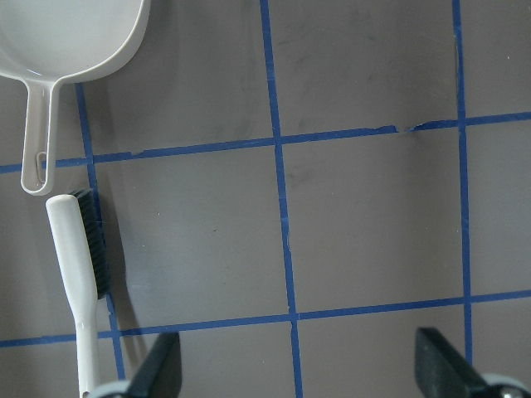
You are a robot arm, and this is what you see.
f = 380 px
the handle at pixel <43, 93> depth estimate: 44 cm
